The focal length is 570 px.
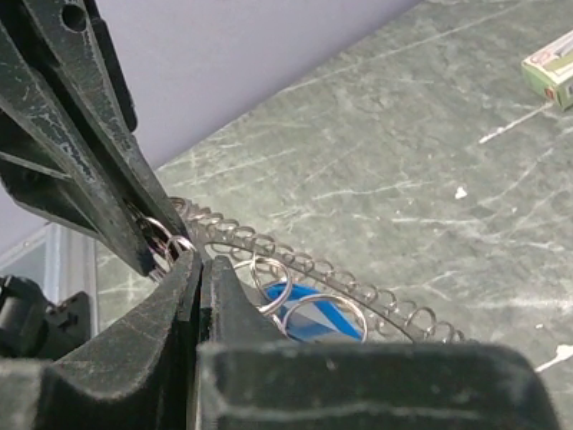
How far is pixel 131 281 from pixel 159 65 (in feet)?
0.973

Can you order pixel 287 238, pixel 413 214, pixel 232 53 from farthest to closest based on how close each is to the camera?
pixel 232 53
pixel 287 238
pixel 413 214

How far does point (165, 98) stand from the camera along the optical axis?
78.9cm

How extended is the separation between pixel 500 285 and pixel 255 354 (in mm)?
493

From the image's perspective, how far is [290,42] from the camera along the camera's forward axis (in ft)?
2.606

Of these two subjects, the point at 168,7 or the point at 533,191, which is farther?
the point at 168,7

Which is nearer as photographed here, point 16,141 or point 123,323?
point 123,323

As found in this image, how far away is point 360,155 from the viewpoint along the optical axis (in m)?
0.658

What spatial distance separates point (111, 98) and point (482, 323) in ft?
1.297

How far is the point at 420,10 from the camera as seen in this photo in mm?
774

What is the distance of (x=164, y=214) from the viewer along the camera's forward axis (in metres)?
0.167

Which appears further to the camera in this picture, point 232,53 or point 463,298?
point 232,53

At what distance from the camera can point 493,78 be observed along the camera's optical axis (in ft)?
2.092

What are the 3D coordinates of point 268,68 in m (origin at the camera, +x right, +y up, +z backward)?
(-0.026, 0.212, -0.809)

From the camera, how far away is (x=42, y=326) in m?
0.598

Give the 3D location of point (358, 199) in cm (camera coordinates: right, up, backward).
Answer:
(7.7, 1.7, -61.9)

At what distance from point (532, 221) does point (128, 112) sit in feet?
1.378

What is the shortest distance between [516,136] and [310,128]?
0.250 metres

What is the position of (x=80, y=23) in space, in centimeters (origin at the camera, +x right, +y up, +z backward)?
(-6.6, 6.1, -17.3)

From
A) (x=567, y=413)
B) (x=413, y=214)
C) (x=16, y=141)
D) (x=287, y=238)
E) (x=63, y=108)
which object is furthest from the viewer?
(x=287, y=238)

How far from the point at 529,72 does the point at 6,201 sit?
0.729 meters

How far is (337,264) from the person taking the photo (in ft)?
1.900

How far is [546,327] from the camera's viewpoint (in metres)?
0.456
